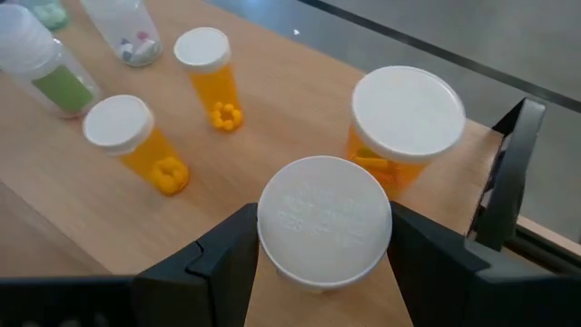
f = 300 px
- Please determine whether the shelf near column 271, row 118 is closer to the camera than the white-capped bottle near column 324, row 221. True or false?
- False
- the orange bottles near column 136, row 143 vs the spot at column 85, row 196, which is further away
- The spot at column 85, row 196
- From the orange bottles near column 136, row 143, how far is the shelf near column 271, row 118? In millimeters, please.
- About 87 mm
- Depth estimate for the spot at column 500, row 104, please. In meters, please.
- About 1.328 m
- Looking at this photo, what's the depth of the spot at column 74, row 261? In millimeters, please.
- About 288 mm
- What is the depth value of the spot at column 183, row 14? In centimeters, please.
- About 23.2 cm
